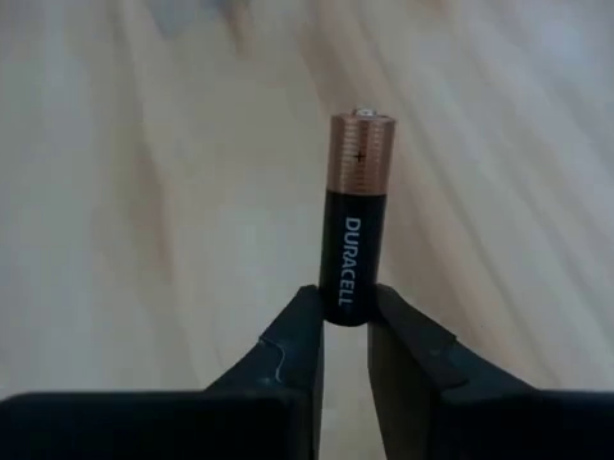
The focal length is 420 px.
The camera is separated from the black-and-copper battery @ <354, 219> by 93 mm.
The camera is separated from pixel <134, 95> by 271 mm.
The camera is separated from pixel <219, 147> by 252 mm.
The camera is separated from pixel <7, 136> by 260 mm.
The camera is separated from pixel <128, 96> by 270 mm.
